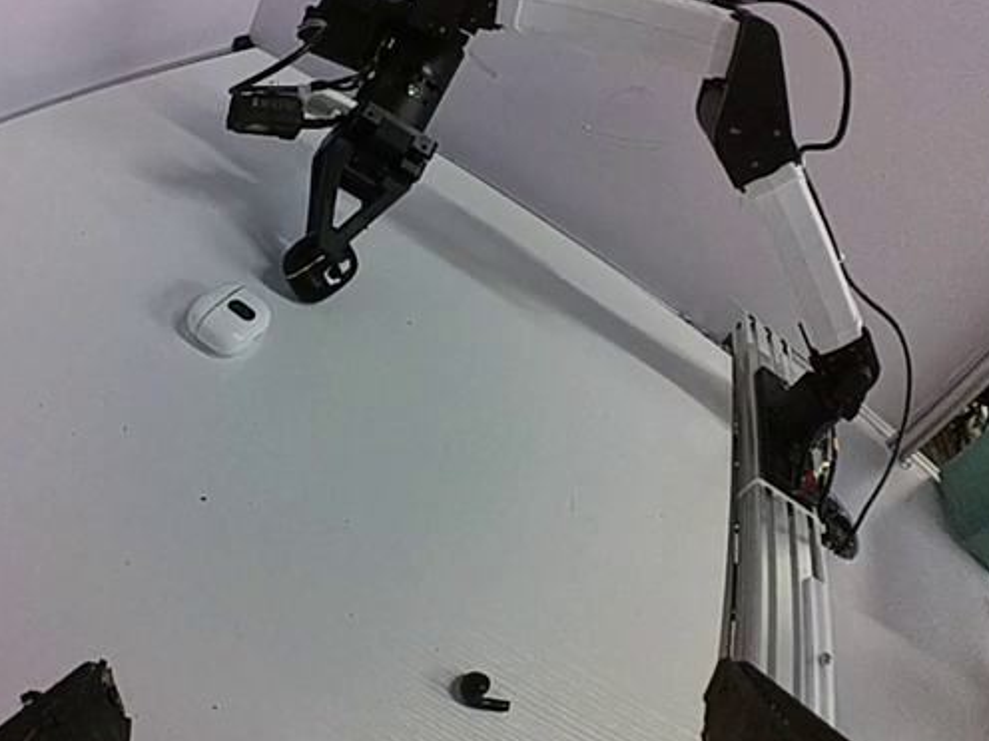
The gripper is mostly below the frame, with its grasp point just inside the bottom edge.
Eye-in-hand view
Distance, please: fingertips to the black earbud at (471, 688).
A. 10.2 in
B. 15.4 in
A.

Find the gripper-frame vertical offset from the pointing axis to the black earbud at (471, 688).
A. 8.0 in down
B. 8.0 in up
A.

